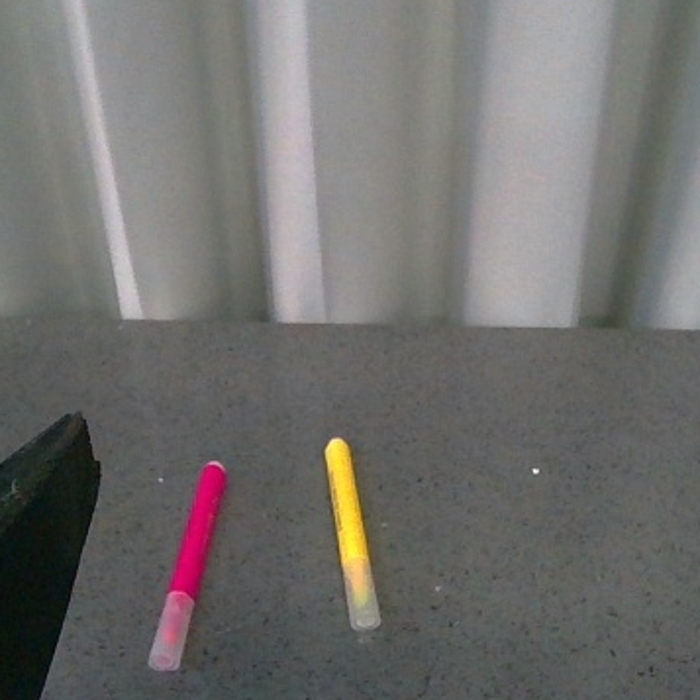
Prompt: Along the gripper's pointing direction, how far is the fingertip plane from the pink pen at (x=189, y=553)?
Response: 218 mm.

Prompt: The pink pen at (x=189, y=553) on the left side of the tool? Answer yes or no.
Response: Yes.

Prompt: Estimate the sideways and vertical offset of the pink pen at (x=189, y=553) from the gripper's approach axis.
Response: 92 mm to the left, 285 mm down.

